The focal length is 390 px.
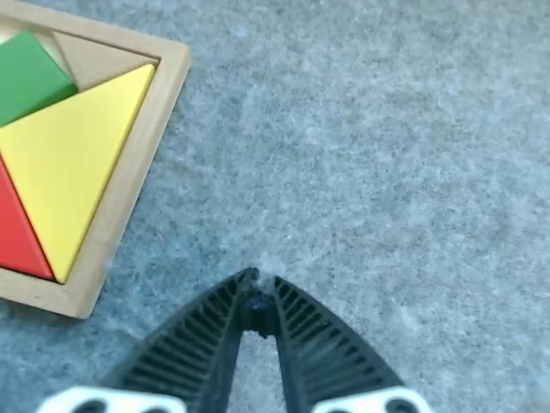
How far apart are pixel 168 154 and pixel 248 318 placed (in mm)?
85

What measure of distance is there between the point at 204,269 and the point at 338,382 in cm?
8.3

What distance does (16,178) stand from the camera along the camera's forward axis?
0.147 m

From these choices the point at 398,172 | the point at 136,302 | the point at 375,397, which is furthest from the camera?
the point at 398,172

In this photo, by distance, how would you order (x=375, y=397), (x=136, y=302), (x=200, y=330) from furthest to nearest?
(x=136, y=302), (x=200, y=330), (x=375, y=397)

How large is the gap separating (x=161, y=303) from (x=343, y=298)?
0.070 metres

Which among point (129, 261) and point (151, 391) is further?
point (129, 261)

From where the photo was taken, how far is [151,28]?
0.184m

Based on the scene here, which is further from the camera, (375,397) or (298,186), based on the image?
(298,186)

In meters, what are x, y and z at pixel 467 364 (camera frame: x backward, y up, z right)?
(-0.150, -0.061, 0.070)

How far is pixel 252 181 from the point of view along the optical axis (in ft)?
0.543

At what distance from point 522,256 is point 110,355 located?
0.168 metres

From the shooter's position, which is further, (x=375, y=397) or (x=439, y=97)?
(x=439, y=97)

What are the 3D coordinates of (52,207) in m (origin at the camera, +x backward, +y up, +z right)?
(-0.145, 0.000, -0.087)

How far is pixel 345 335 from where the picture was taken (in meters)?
0.097

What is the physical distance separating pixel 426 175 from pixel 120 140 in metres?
0.130

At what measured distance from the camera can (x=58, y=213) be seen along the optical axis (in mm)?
145

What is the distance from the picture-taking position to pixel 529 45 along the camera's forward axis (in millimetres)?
198

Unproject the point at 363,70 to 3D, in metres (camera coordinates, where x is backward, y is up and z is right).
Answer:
(-0.186, 0.065, 0.038)

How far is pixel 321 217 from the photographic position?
0.163 metres

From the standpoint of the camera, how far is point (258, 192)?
0.538ft

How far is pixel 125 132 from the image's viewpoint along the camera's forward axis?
0.515 feet

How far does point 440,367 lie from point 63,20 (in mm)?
213
